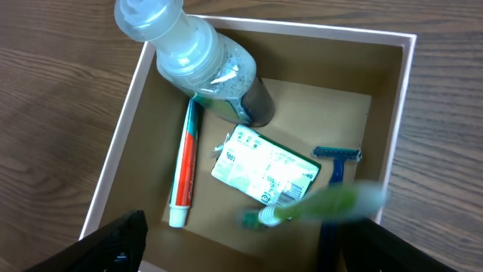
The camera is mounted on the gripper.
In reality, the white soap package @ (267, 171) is 5 cm wide.
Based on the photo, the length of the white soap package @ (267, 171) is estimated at 9 cm.
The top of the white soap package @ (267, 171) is 3 cm above the work surface.
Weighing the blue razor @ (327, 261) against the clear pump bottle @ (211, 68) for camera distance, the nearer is the clear pump bottle.
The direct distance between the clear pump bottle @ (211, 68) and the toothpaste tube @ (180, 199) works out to 15 cm.
